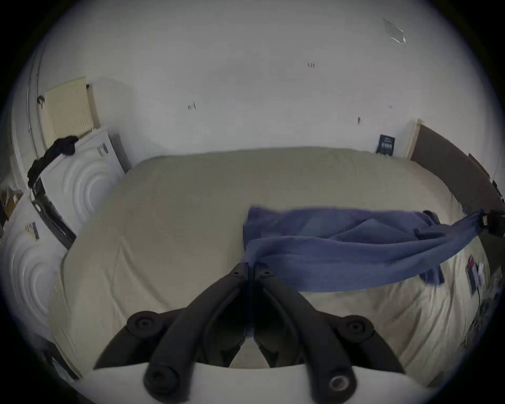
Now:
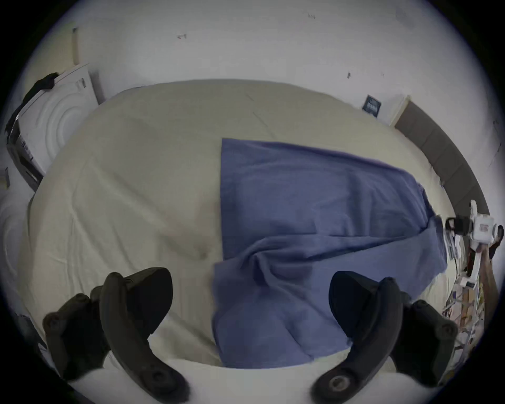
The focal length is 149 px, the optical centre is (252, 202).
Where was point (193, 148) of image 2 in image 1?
[211, 271]
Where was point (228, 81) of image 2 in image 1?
[241, 154]
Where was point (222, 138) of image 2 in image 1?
[235, 259]
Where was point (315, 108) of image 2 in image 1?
[328, 182]
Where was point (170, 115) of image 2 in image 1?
[188, 218]
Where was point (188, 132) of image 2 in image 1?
[205, 248]
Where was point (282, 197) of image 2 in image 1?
hidden
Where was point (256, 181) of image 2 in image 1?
hidden
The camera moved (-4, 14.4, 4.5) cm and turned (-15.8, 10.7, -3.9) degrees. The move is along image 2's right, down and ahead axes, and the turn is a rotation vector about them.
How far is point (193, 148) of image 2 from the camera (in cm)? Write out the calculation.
Same point in image 1: (211, 271)
Lens distortion: too large to triangulate
Depth by eye ~ 22.6 cm
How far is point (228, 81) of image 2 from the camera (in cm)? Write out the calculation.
Same point in image 1: (241, 154)
Lens distortion: too large to triangulate
Depth by eye ~ 52.9 cm
